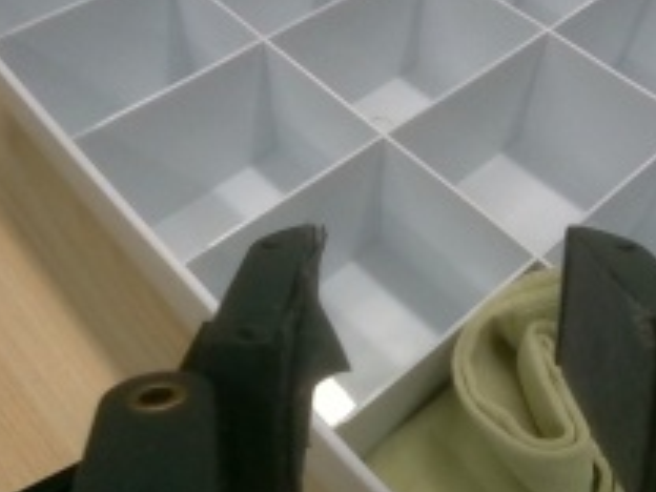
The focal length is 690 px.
Question: am i right that the point at (367, 83) is further from camera than the point at (380, 228)
a: No
b: Yes
Answer: b: Yes

Question: Assess if the point at (165, 402) is at a larger distance from the camera than the point at (209, 279).
a: No
b: Yes
Answer: a: No

Question: Estimate depth: the point at (234, 42).
a: 19 in
b: 10 in
Answer: b: 10 in

Question: Find the distance between the point at (562, 462) and the camera.
a: 6 in
b: 26 in
c: 10 in
d: 16 in
Answer: a: 6 in

